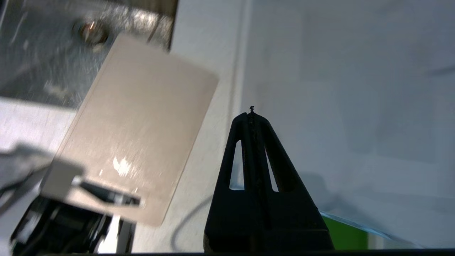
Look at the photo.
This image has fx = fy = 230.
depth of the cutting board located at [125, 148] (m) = 0.498
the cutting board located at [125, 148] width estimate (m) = 0.253
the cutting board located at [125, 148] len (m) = 0.379
